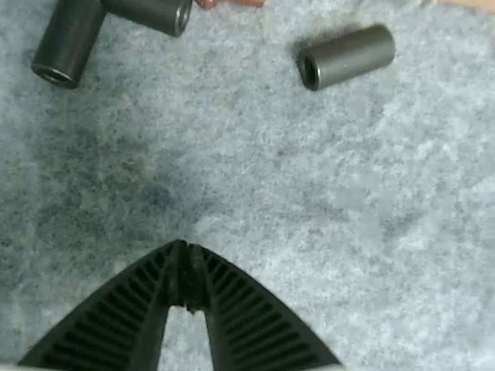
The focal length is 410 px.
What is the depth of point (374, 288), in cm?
15.4
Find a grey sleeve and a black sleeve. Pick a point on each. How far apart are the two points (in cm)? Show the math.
Grey sleeve: at (346, 57), depth: about 15.7 cm
Black sleeve: at (68, 39), depth: about 15.2 cm
Offset in the image plane: about 10.5 cm
Depth offset = 15.7 - 15.2 = 0.5 cm
Total distance = sqrt(offset in the image plane^2 + depth offset^2) = sqrt(10.5^2 + 0.5^2) = 10.5 cm
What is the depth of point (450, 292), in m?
0.156
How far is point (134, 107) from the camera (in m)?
0.162
